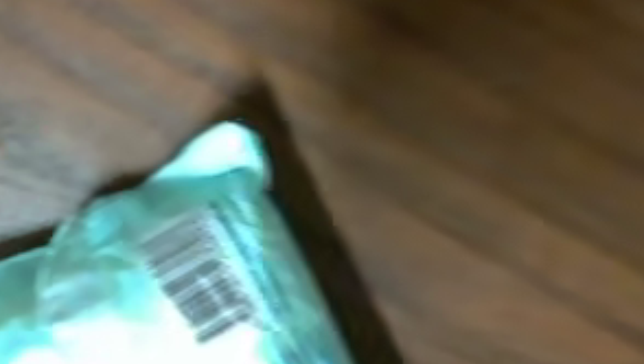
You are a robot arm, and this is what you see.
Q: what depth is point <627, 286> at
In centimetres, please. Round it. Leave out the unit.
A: 17
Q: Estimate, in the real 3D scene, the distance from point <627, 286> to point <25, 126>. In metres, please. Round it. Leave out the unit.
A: 0.14
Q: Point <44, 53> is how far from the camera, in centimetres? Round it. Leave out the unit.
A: 15
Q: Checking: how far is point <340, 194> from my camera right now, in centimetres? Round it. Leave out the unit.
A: 16
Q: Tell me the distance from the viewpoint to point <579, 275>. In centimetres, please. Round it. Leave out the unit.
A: 17
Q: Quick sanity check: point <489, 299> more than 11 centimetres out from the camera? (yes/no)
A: Yes
